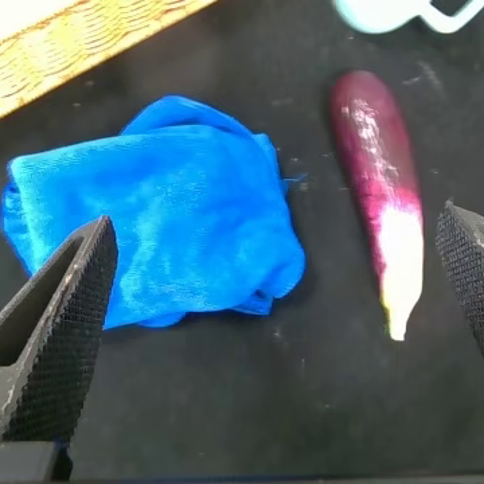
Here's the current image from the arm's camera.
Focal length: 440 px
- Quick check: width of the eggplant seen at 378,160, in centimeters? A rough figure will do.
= 4
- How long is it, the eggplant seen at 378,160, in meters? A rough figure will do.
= 0.15
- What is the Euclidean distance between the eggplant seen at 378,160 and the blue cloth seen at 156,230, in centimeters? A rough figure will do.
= 14
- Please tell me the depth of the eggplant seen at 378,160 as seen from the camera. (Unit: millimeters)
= 265
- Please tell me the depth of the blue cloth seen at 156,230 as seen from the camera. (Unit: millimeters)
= 232
